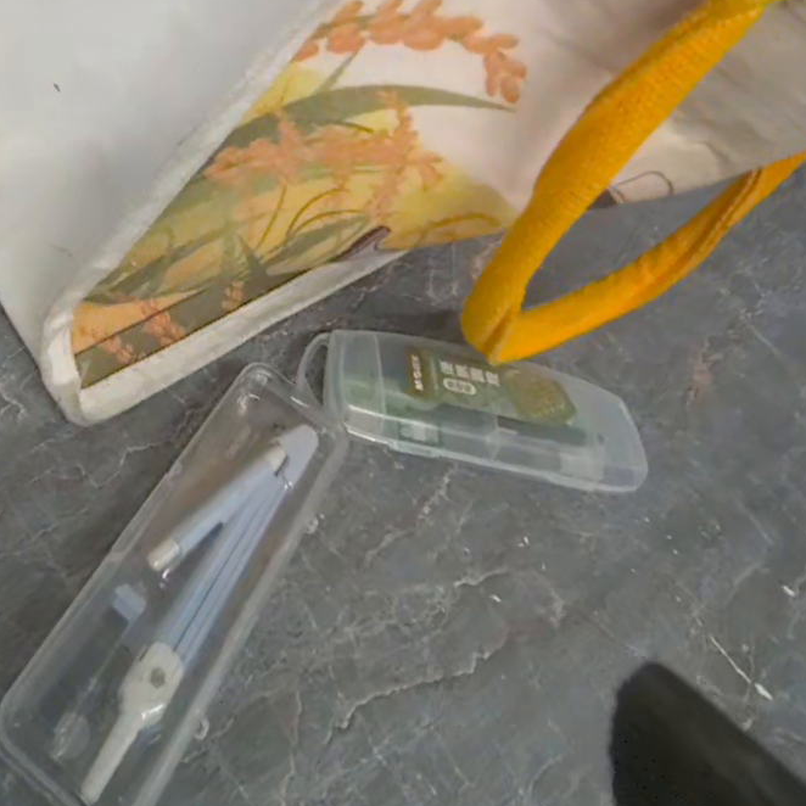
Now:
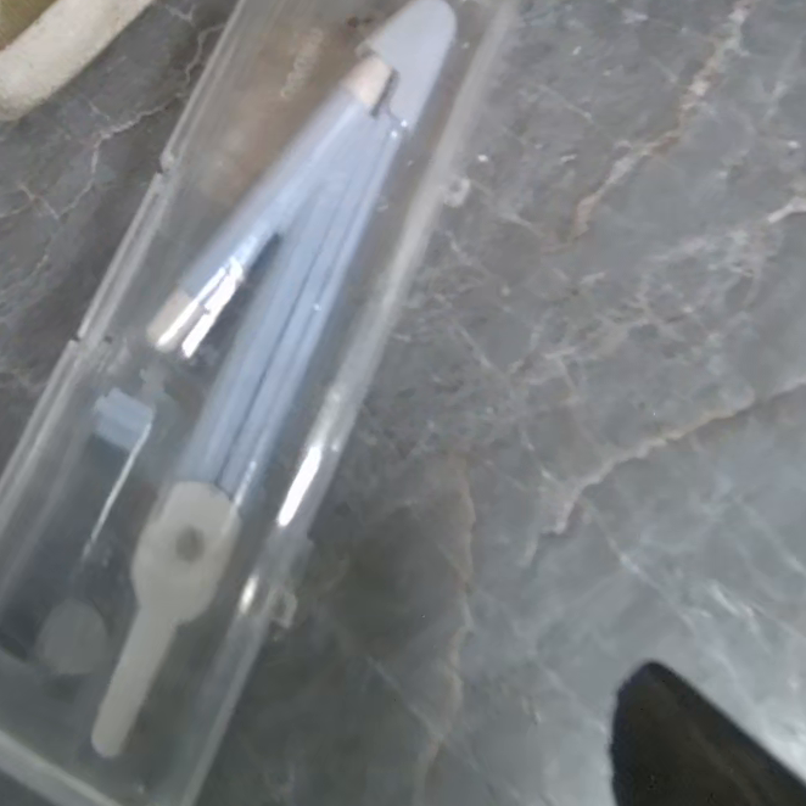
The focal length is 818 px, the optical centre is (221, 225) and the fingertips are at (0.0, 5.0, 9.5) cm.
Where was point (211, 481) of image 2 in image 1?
[172, 646]
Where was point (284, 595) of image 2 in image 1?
[202, 722]
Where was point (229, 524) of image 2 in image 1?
[177, 676]
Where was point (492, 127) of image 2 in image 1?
[328, 501]
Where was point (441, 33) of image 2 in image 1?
[311, 445]
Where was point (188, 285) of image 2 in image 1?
[174, 536]
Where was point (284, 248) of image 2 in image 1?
[223, 531]
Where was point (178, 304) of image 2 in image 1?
[168, 545]
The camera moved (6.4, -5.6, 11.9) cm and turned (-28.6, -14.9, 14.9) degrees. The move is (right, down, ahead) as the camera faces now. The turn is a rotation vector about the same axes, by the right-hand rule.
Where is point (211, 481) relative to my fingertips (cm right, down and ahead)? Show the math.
Match in image 1: (172, 646)
Lens distortion: small, but non-square pixels can throw off triangulation
Depth by eye ≈ 12.9 cm
Right of the camera ≈ -0.2 cm
Down from the camera ≈ 3.8 cm
Offset = (right, down, depth) - fingertips = (-0.2, 3.8, 12.9) - (0.0, 5.0, 9.5) = (-0.2, -1.2, 3.4) cm
Between the fingers? no
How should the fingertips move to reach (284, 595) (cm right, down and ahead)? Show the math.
Match in image 1: (202, 722)
Lens distortion: small
With the camera's turn undone = (202, 722) rotated by (28.6, 14.9, -14.9) degrees = (474, 238)
Parallax in y = 238 - 595 = -357 px
Pixels from centre = 238 - 225 = 13 px
Depth = (focal length × move down - pixels from centre × move ahead) / parallax = (818 × (-5.6) - 13 × 11.9) / (-357) = (-4580.8 - 154.7) / (-357) = -4735.5 / (-357) = 13.3 cm
Right of the camera ≈ 1.0 cm
Down from the camera ≈ 5.6 cm
Offset = (right, down, depth) - fingertips = (1.0, 5.6, 13.3) - (0.0, 5.0, 9.5) = (1.0, 0.6, 3.8) cm
Between the fingers? no
